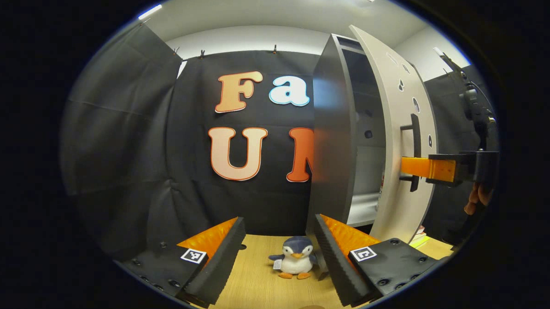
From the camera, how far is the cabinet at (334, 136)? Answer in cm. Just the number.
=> 39
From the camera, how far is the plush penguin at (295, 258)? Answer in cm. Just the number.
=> 37
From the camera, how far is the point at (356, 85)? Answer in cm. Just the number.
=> 59
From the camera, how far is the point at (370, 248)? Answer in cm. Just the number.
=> 6
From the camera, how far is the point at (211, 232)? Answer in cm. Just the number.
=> 10
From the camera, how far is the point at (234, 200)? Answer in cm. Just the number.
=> 76
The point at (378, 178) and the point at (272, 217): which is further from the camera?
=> point at (272, 217)
